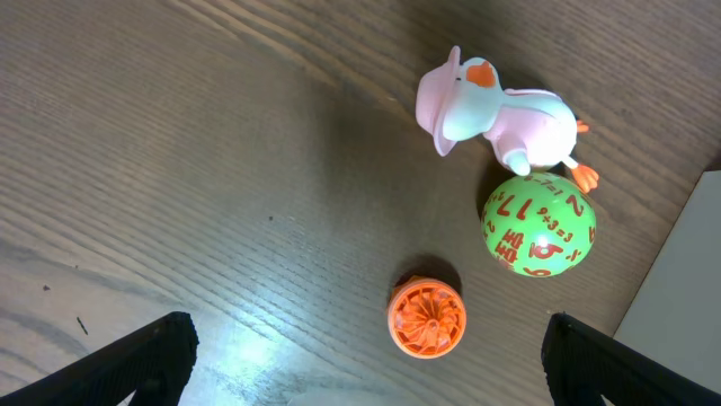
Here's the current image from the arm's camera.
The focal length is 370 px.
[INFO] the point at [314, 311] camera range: 10.2 in.
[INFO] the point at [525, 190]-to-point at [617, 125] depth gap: 2.3 in.
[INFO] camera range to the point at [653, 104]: 10.9 in.
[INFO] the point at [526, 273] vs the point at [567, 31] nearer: The point at [526, 273].
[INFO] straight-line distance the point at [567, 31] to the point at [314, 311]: 11.0 in.
